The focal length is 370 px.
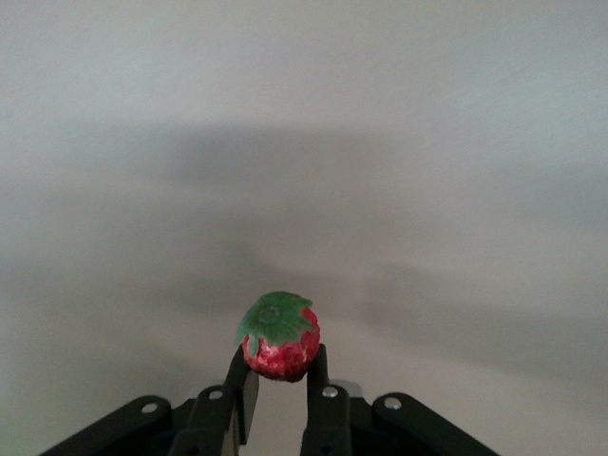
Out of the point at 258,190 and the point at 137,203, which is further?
the point at 137,203

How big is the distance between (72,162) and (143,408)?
201 millimetres

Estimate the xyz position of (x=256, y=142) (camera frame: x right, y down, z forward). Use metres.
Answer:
(-0.029, -0.050, 0.212)

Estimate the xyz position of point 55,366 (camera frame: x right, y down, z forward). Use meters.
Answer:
(-0.207, 0.113, 0.300)

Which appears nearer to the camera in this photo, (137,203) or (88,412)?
(137,203)

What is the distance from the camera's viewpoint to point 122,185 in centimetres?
24.0

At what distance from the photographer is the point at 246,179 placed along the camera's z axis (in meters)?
0.220

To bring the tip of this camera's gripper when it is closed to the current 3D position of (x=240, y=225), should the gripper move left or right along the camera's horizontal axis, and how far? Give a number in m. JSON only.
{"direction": "left", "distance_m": 0.030}

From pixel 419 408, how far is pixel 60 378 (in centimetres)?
31.7

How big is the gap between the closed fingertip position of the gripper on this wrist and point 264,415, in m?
0.124

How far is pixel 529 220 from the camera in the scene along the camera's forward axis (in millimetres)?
189

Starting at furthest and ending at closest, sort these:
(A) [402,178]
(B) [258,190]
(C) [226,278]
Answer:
(C) [226,278] > (B) [258,190] > (A) [402,178]

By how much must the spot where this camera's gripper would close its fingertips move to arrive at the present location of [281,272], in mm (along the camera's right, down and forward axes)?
(-5, -33, 66)

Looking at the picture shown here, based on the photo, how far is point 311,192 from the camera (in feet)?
0.696

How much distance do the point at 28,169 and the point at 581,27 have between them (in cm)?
33.5

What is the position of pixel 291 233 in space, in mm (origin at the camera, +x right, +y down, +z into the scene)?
(-9, 2, 222)

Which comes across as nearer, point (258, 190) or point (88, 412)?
point (258, 190)

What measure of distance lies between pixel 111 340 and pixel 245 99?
0.207 m

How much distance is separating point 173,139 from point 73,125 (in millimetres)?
73

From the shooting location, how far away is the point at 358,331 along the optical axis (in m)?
0.228

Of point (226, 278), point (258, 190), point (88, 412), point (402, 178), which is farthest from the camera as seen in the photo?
point (88, 412)

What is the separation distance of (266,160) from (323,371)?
0.125 meters

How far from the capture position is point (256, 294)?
0.782 feet

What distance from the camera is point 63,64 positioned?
22.7 cm

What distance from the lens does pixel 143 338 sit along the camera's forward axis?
0.270 m

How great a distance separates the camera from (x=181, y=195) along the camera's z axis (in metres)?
0.232

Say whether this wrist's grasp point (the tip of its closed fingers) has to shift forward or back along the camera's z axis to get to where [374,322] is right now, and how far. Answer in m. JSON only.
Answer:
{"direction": "forward", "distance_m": 0.061}
